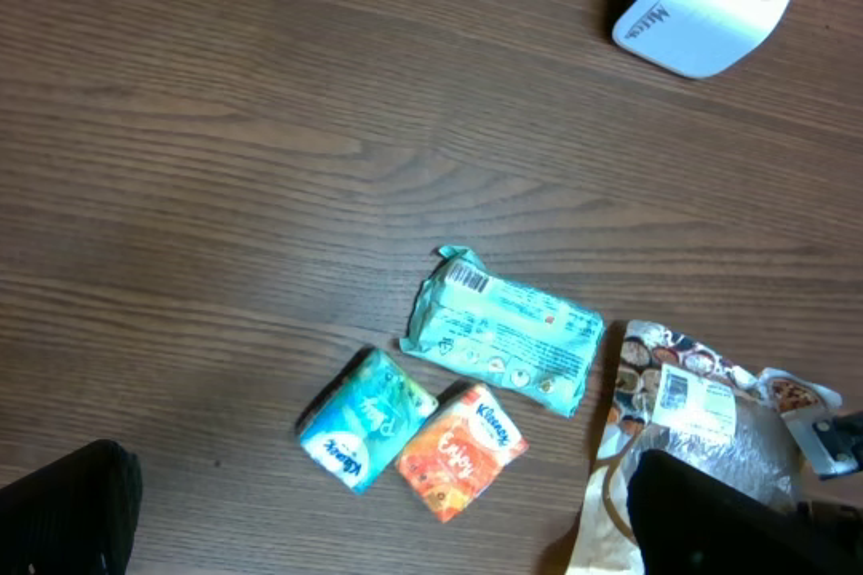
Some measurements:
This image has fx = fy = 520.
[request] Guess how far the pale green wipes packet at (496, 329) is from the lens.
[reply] Approx. 13.0 inches.
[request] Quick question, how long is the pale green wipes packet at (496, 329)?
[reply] Approx. 4.7 inches.
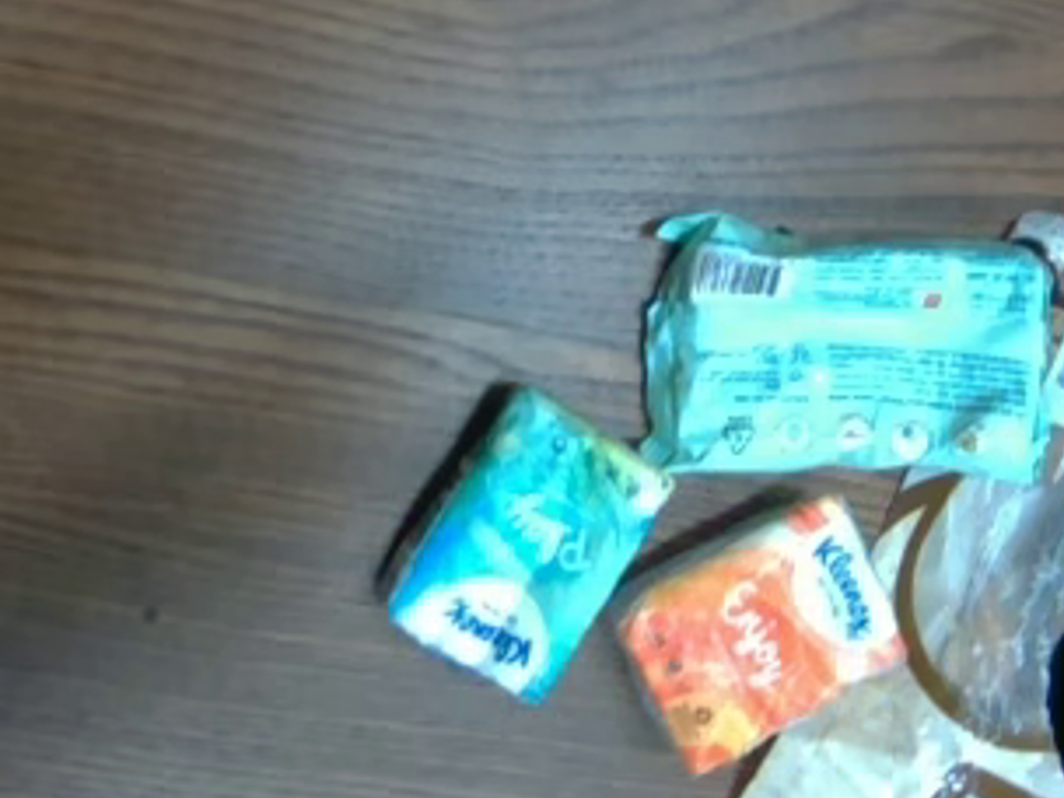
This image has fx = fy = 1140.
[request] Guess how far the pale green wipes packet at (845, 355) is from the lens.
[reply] Approx. 13.0 inches.
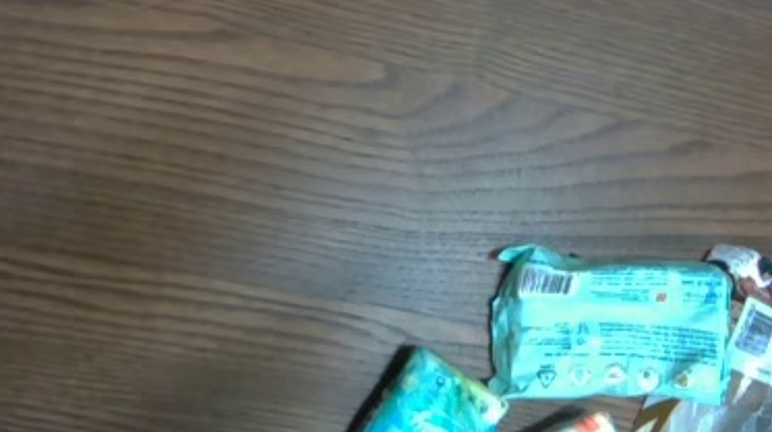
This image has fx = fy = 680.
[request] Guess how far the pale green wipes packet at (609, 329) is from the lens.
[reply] Approx. 13.0 inches.
